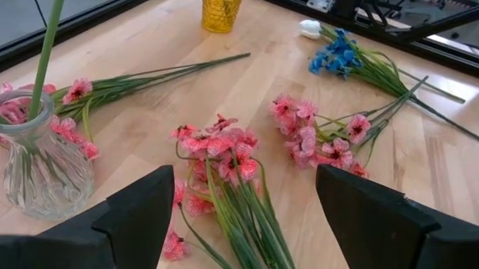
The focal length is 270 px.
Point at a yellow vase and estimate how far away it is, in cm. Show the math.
Location: (223, 3)
Edges: (202, 6), (239, 6)
Span in the image = 239 − 202 = 37 px
True span ≈ 6.5 cm
Distance from the camera = focal length × true span / span in the image = 270 × 6.5 / 37 = 47.4 cm
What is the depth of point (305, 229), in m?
0.26
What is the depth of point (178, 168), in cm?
28.5
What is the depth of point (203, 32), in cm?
49.0
